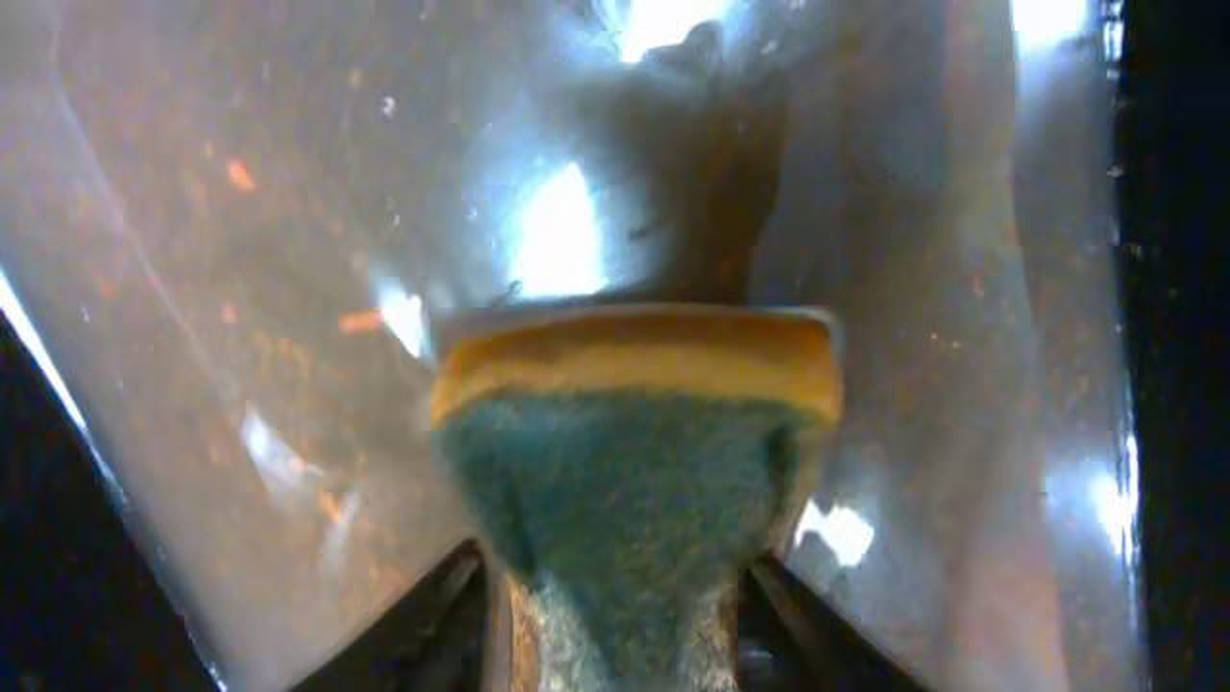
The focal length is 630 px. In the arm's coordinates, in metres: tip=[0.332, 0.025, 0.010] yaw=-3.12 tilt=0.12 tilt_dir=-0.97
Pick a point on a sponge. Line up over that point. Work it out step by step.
Sponge: pixel (635, 462)
Going straight down, the gripper lands at: (608, 572)
Gap right in the image ≈ 0.005 m
Gap up in the image ≈ 0.024 m
Image right, in the arm's axes = (cos(yaw), sin(yaw)) = (cos(-3.12), sin(-3.12)) = (-1.000, -0.022)
Image up, in the arm's axes = (-sin(yaw), cos(yaw)) = (0.022, -1.000)
Move = gap right × image right + gap up × image up = 0.005 × (-1.000, -0.022) + 0.024 × (0.022, -1.000) = (-0.004, -0.024) m
Target = tip + move = (0.332, 0.025) + (-0.004, -0.024) = (0.328, 0.001) m
Distance to move = √((-0.004)² + (-0.024)²) = 0.024 m
Already lined up (within 0.02 m)? 0.024 ≥ 0.02, so no
